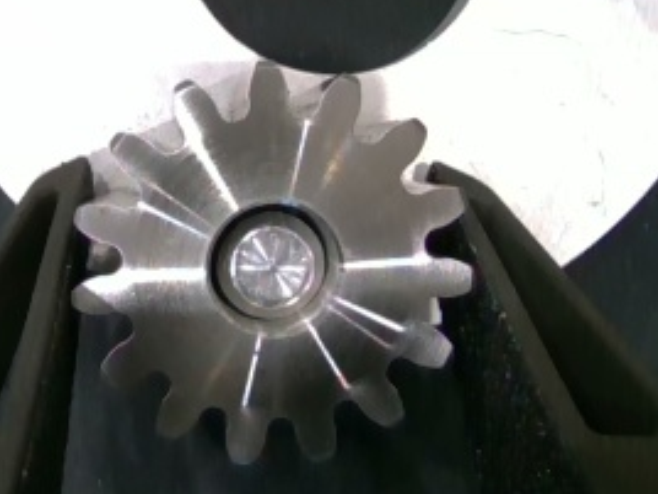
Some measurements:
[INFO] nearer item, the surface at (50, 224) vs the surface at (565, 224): The surface at (50, 224).
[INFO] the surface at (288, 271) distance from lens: 10.2 cm.
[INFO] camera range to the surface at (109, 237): 9.7 cm.
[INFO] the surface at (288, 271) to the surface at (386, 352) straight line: 1.6 cm.
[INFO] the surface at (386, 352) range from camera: 10.3 cm.
